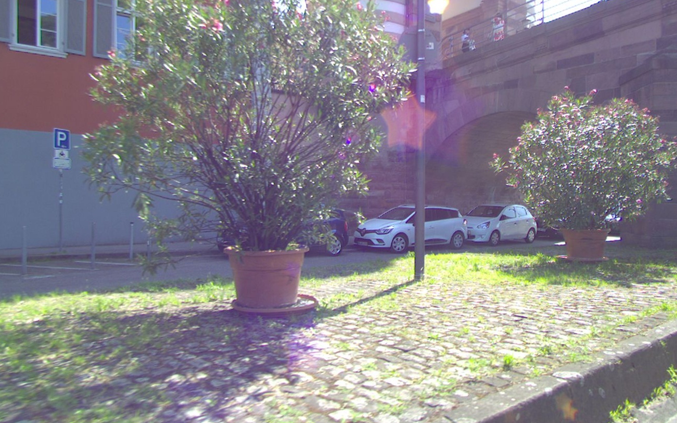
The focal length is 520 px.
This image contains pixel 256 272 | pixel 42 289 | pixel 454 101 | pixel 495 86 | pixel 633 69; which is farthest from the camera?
pixel 454 101

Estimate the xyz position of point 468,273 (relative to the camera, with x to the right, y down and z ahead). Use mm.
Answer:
(1883, 874, 7637)

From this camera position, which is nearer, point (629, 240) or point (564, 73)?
point (629, 240)

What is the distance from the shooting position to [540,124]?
9184 mm

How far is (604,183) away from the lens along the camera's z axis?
29.1ft

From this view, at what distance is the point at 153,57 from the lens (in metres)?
4.49

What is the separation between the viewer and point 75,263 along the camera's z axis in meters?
12.4

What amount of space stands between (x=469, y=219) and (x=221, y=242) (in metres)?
15.7

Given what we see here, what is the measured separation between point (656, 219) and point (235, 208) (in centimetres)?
1180

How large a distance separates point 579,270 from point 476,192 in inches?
626

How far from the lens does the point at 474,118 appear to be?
61.5 ft

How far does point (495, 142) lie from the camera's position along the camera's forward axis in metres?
21.6

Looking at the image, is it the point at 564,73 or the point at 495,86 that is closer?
the point at 564,73

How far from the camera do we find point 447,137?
1979 centimetres

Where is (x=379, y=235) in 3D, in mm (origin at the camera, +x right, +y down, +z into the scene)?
(1239, 711, 15735)

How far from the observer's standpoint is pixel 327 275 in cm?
766

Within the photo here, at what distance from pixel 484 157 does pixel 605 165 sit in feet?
44.5

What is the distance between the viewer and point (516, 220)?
19473 millimetres

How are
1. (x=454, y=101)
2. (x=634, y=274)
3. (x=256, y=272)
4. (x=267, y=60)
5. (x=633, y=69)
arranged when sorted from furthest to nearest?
(x=454, y=101), (x=633, y=69), (x=256, y=272), (x=634, y=274), (x=267, y=60)

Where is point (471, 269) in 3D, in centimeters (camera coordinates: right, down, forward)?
(205, 86, 810)

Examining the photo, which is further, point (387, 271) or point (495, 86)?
point (495, 86)

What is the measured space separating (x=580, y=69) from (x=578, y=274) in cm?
1035

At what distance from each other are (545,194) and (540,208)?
0.38m
